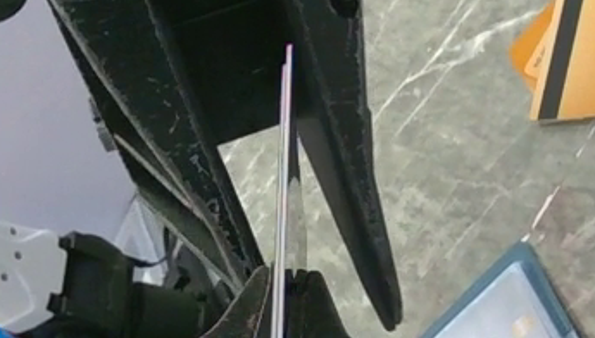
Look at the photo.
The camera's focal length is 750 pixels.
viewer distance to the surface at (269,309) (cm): 12
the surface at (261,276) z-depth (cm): 13
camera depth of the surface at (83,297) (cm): 54
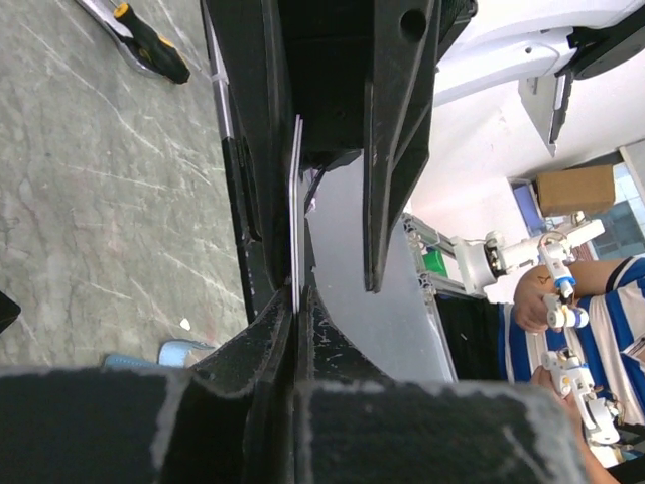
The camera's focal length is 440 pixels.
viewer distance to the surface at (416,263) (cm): 88
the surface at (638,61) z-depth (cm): 147
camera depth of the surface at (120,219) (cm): 32
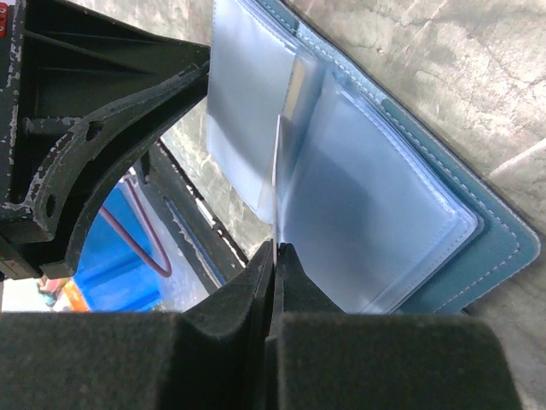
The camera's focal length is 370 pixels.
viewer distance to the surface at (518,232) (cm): 9
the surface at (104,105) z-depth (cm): 14
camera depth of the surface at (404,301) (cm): 12
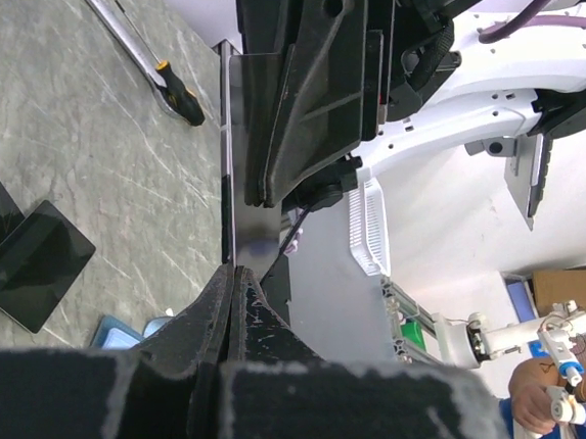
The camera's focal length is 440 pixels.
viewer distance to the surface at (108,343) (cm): 30
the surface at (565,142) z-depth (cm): 139
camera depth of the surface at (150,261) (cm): 39
